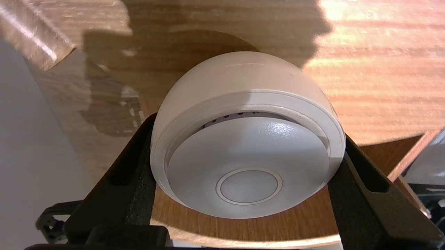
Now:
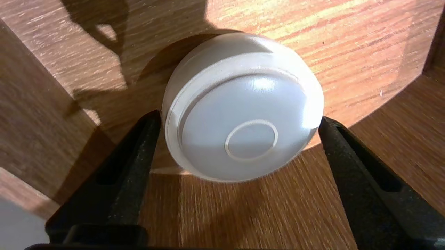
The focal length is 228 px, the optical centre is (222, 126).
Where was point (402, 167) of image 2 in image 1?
[320, 203]
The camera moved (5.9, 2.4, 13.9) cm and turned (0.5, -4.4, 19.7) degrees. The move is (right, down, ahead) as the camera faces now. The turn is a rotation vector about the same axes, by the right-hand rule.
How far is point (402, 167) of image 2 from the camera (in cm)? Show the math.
In image 1: (320, 203)
Lens distortion: small
Corrected for the turn = (320, 203) rotated by (-0.5, 4.4, -19.7) degrees = (363, 166)
Parallax in x = 363 − 402 = -39 px
Pixels from centre = 363 − 222 = 141 px
Depth = (focal length × move right − pixels from centre × move ahead) / parallax = (228 × 5.9 − 141 × 13.9) / (-39) = (1345.2 − 1959.9) / (-39) = -614.7 / (-39) = 15.8 cm
